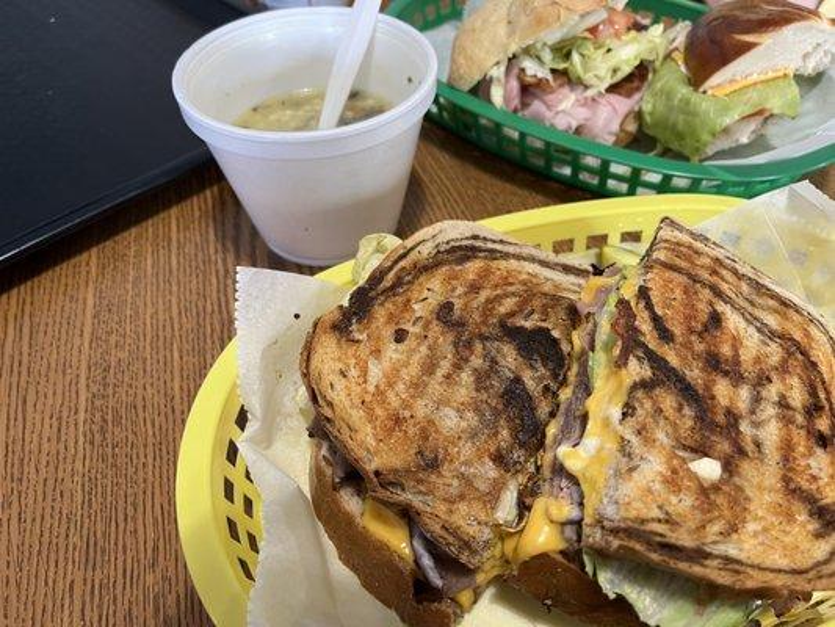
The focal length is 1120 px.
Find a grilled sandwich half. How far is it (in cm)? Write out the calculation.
Position in the image: (439, 414)
Edge pixels: (401, 618), (477, 226)
Size in pixels = sqrt((477 - 401)^2 + (618 - 226)^2) = 399 px
Real size: about 11.7 cm
Distance from the camera = focal length * real size / size in pixels = 1120 * 11.7 / 399 = 32.8 cm
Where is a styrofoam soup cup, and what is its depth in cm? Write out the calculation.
Position in the image: (307, 163)
Edge pixels: (229, 25), (389, 229)
Size in pixels = sqrt((389 - 229)^2 + (229 - 25)^2) = 259 px
Real size: about 9.6 cm
Distance from the camera = focal length * real size / size in pixels = 1120 * 9.6 / 259 = 41.5 cm
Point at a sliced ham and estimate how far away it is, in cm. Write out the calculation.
Position in the image: (572, 102)
Edge pixels: (480, 91), (636, 108)
Size in pixels = sqrt((636 - 480)^2 + (108 - 91)^2) = 157 px
Real size: about 7.0 cm
Distance from the camera = focal length * real size / size in pixels = 1120 * 7.0 / 157 = 49.9 cm
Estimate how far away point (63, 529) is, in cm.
36.1
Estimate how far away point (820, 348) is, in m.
0.332
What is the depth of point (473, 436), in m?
0.321
